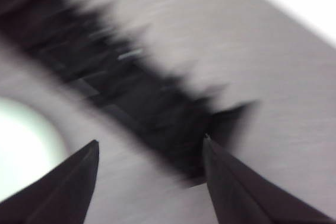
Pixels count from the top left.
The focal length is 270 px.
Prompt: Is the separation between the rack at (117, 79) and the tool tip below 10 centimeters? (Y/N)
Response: N

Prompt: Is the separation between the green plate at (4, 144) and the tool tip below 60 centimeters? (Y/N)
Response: Y

